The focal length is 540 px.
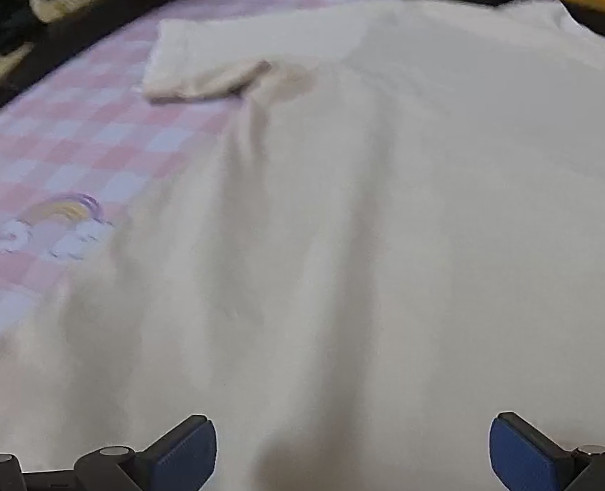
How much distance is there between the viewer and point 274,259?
0.250 meters

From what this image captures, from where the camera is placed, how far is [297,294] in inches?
9.13

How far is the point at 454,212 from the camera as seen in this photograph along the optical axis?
10.42 inches

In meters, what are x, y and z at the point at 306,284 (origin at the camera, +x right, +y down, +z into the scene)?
(0.002, 0.017, 0.236)

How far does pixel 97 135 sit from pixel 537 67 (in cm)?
35.1

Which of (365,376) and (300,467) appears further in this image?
(365,376)

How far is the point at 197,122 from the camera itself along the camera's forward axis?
362 mm

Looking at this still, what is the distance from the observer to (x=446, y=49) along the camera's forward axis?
0.424 metres

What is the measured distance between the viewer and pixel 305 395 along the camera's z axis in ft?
0.637

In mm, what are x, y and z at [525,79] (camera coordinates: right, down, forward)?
(171, -133, 379)

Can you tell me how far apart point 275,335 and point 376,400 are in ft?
0.167

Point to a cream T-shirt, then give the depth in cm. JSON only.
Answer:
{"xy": [424, 230], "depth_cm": 25.7}

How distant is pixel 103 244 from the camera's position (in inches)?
10.44

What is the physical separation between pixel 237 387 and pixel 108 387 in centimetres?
5.6

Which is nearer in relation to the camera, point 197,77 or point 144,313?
point 144,313

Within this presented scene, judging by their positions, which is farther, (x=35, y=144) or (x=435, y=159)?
(x=35, y=144)

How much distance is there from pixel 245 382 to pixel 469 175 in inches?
6.72

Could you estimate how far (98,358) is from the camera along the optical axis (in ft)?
0.707
